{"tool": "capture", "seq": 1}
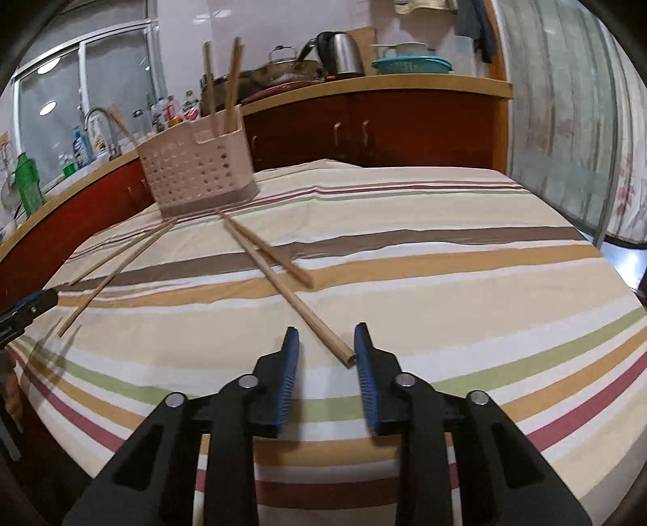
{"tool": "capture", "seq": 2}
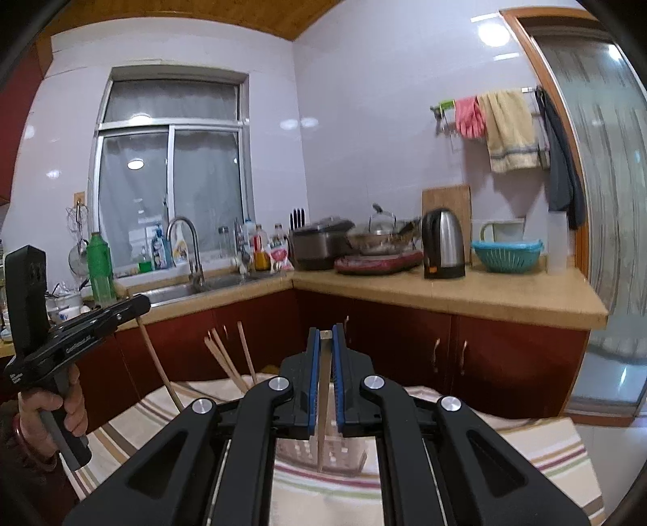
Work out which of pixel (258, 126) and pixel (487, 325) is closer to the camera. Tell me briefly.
Closer: pixel (487, 325)
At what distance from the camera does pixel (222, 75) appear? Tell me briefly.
About 51.6 inches.
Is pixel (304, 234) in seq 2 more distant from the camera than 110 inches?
nope
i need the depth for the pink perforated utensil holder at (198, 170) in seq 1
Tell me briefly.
It's roughly 11.6 inches from the lens.
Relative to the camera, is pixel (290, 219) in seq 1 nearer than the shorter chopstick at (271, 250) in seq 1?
nope
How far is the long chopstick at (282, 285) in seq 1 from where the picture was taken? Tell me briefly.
The depth is 6.7 inches.
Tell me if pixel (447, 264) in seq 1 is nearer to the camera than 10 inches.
yep
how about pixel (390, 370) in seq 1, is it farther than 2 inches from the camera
yep
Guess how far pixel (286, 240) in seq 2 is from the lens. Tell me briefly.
55.2 inches from the camera.
